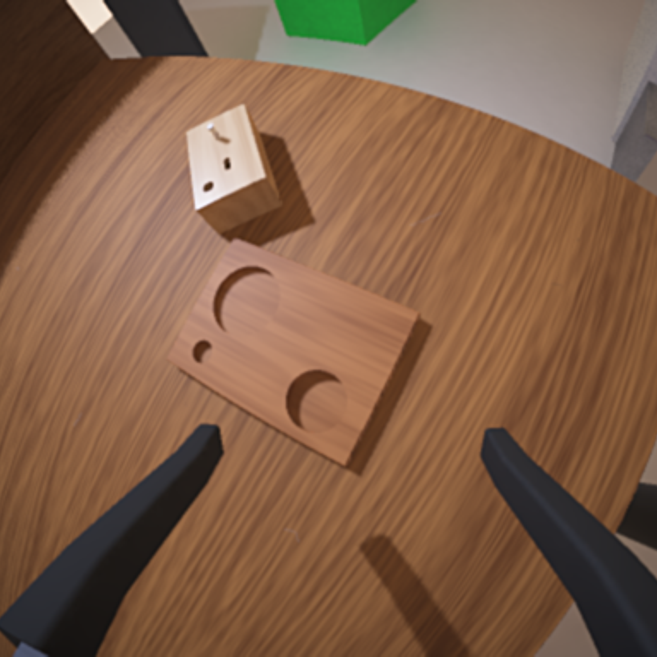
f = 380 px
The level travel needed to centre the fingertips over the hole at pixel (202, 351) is 0.110 m.
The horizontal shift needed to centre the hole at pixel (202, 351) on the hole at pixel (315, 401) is 0.076 m.
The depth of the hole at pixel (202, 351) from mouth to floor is 0.006 m.
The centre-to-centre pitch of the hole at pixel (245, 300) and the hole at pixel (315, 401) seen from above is 0.074 m.
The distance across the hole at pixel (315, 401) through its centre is 0.033 m.
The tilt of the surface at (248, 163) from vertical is 90°.
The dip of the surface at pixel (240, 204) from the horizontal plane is 90°.
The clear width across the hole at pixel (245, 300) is 0.044 m.
